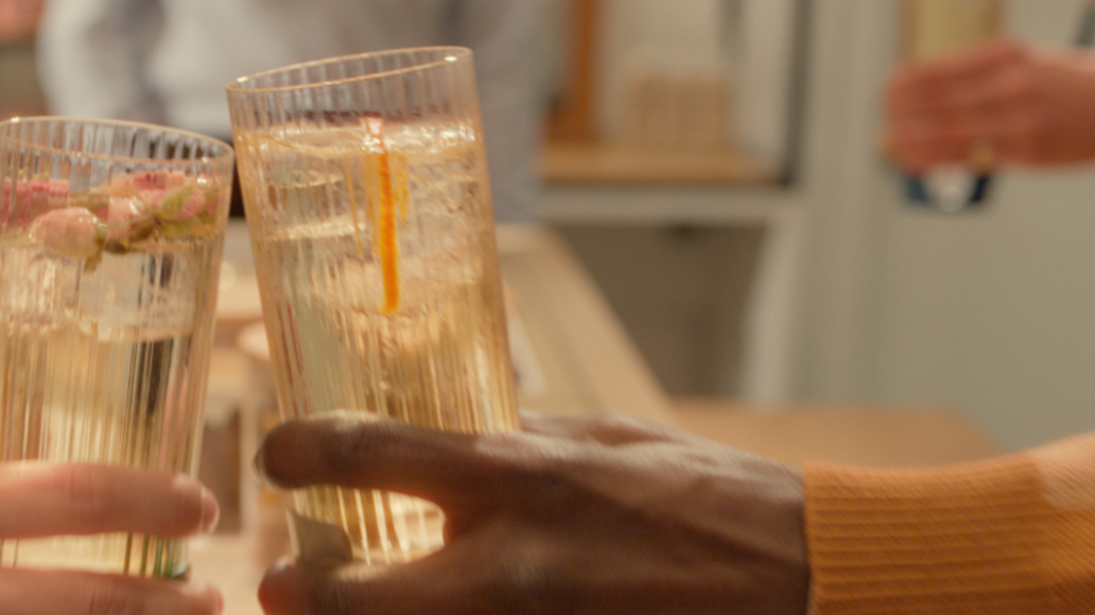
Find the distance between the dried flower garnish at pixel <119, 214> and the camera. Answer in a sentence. Looking through the camera, the dried flower garnish at pixel <119, 214> is about 47.3 cm away.
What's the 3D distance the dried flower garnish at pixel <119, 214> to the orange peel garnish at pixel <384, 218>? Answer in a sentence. Going straight from the dried flower garnish at pixel <119, 214> to the orange peel garnish at pixel <384, 218> covers 7.4 cm.
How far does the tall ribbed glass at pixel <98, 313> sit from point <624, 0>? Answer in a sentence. Measured point to point, point <624, 0> and the tall ribbed glass at pixel <98, 313> are 211.5 cm apart.
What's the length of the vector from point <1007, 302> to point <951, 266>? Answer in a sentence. The straight-line distance between point <1007, 302> and point <951, 266> is 8.6 cm.
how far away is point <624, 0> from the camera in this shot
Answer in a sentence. From where the picture was taken, point <624, 0> is about 251.1 cm away.
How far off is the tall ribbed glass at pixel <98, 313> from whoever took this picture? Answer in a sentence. Relative to the camera, the tall ribbed glass at pixel <98, 313> sits at a depth of 48.2 cm.
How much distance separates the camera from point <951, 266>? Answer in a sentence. Point <951, 266> has a depth from the camera of 241.0 cm.
